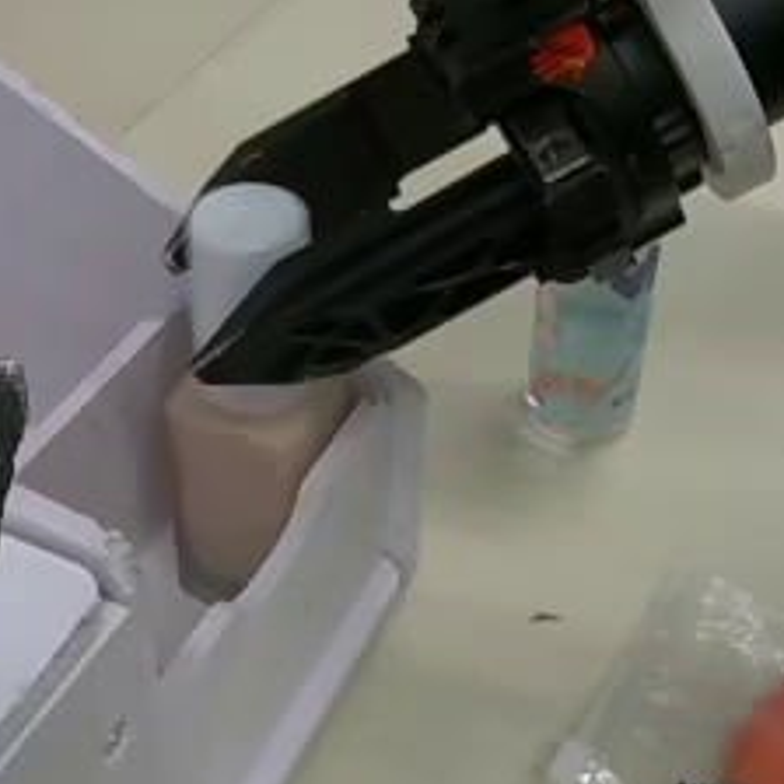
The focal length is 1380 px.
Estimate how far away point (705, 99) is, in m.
0.249
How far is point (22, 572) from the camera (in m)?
0.209
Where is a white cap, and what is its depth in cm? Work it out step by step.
Position in the image: (246, 229)
Edges: (190, 218), (254, 282)
Span in pixels = sqrt((254 - 190)**2 + (282 - 218)**2) = 91 px
Real span ~ 1.8 cm
Distance from the camera = focal length * real span / span in pixels = 1380 * 1.8 / 91 = 27.3 cm
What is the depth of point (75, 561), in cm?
21.2
